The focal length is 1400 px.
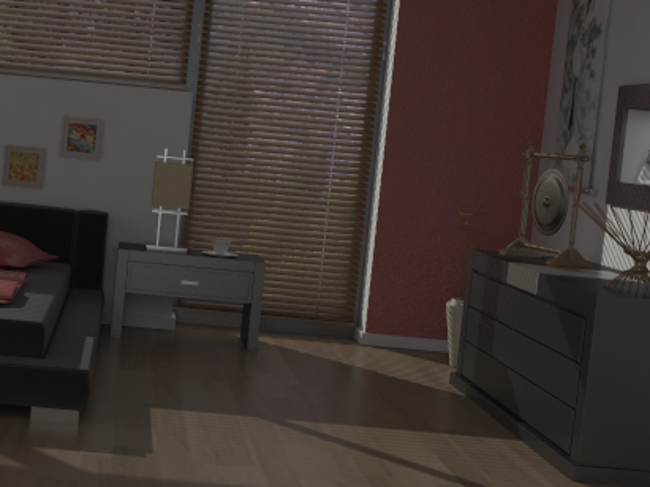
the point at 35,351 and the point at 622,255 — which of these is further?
the point at 622,255

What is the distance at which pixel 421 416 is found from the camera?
17.9 ft

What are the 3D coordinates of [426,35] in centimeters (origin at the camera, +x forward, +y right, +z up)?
(721, 51, 105)

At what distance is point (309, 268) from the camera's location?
7404mm

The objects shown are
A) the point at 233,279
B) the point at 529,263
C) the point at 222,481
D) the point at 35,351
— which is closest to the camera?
the point at 222,481

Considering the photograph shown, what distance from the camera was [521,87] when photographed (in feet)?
23.9

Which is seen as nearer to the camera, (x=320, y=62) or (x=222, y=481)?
(x=222, y=481)

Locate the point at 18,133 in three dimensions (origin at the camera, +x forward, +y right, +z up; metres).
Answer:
(6.86, -1.52, 0.55)

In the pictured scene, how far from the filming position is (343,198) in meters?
7.39

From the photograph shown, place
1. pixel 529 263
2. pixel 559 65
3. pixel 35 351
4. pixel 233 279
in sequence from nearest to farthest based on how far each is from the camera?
pixel 35 351, pixel 529 263, pixel 233 279, pixel 559 65

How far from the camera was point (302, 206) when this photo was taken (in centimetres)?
738

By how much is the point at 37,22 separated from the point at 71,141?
73 centimetres

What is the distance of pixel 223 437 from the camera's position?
4.67 meters

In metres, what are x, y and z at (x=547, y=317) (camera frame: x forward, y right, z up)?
(5.10, 0.78, -0.26)

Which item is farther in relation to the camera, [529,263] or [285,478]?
[529,263]

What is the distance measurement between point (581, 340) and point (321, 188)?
285 cm

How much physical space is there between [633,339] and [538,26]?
2.99 m

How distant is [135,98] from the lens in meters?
6.93

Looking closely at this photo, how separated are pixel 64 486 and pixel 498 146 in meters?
4.02

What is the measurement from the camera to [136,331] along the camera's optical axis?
6869 mm

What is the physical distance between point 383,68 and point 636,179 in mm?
1718

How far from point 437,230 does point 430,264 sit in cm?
18

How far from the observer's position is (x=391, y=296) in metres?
7.29
